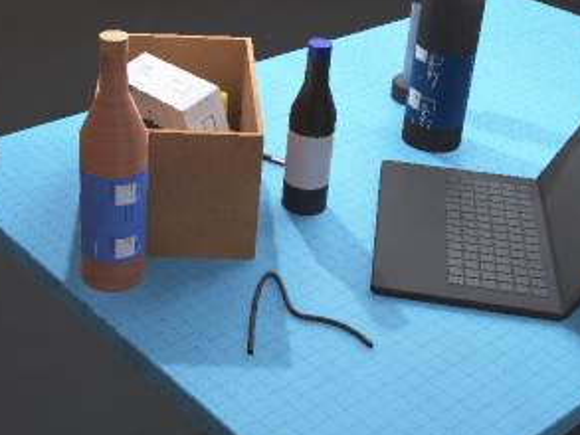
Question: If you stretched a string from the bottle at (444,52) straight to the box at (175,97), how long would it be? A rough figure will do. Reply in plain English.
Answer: The real-world distance between the bottle at (444,52) and the box at (175,97) is approximately 0.4 m.

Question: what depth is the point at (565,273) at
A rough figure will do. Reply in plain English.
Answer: Seen from the camera, the point at (565,273) lies at a depth of 1.3 m.

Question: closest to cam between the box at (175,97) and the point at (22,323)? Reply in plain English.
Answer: The nearer to the camera, of the box at (175,97) and the point at (22,323), is the box at (175,97).

